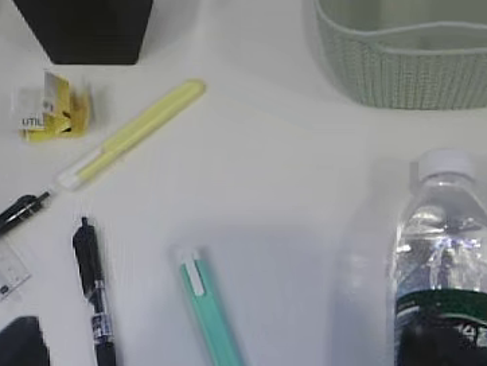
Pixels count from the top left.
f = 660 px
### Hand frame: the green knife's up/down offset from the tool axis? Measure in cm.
down 16.9cm

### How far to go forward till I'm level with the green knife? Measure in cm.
22.1cm

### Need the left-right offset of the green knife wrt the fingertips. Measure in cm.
right 0.6cm

